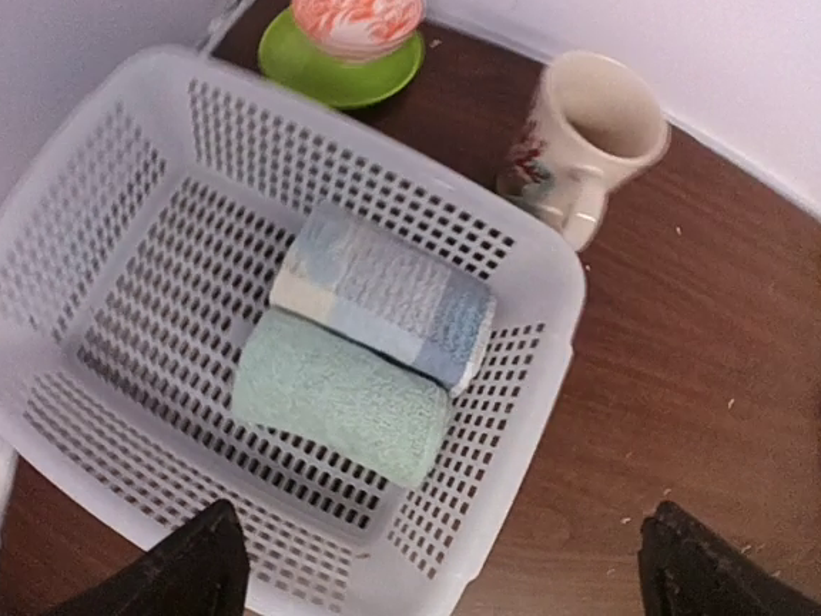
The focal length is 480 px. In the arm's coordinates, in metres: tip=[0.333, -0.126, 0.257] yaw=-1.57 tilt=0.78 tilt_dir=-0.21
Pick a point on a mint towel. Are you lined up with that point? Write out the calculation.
Mint towel: at (310, 384)
Where the gripper would land if it went straight down: (372, 473)
Error right in the picture ≈ -0.043 m
Error up in the picture ≈ 0.055 m
Picture right, in the arm's axes = (cos(yaw), sin(yaw)) = (cos(-1.57), sin(-1.57)) = (0.001, -1.000)
Picture up, in the arm's axes = (-sin(yaw), cos(yaw)) = (1.000, 0.001)
Move = error right × picture right + error up × picture up = -0.043 × (0.001, -1.000) + 0.055 × (1.000, 0.001) = (0.055, 0.043) m
New position = tip + move = (0.333, -0.126) + (0.055, 0.043) = (0.388, -0.083) m
Distance to move = √(0.055² + 0.043²) = 0.070 m
Lined up (within 0.02 m)? 0.070 ≥ 0.02, so no
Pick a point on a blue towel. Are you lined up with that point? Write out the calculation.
Blue towel: at (351, 277)
Where the gripper would land if it went straight down: (372, 473)
Error right in the picture ≈ -0.022 m
Error up in the picture ≈ 0.122 m
Picture right, in the arm's axes = (cos(yaw), sin(yaw)) = (cos(-1.57), sin(-1.57)) = (0.001, -1.000)
Picture up, in the arm's axes = (-sin(yaw), cos(yaw)) = (1.000, 0.001)
Move = error right × picture right + error up × picture up = -0.022 × (0.001, -1.000) + 0.122 × (1.000, 0.001) = (0.122, 0.022) m
New position = tip + move = (0.333, -0.126) + (0.122, 0.022) = (0.455, -0.104) m
Distance to move = √(0.122² + 0.022²) = 0.124 m
Lined up (within 0.02 m)? 0.124 ≥ 0.02, so no
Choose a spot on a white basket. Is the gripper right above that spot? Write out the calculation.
White basket: at (127, 263)
Where the gripper would land if it went straight down: (372, 473)
Error right in the picture ≈ -0.205 m
Error up in the picture ≈ 0.142 m
Picture right, in the arm's axes = (cos(yaw), sin(yaw)) = (cos(-1.57), sin(-1.57)) = (0.001, -1.000)
Picture up, in the arm's axes = (-sin(yaw), cos(yaw)) = (1.000, 0.001)
Move = error right × picture right + error up × picture up = -0.205 × (0.001, -1.000) + 0.142 × (1.000, 0.001) = (0.142, 0.205) m
New position = tip + move = (0.333, -0.126) + (0.142, 0.205) = (0.475, 0.079) m
Distance to move = √(0.142² + 0.205²) = 0.249 m
Lined up (within 0.02 m)? 0.249 ≥ 0.02, so no
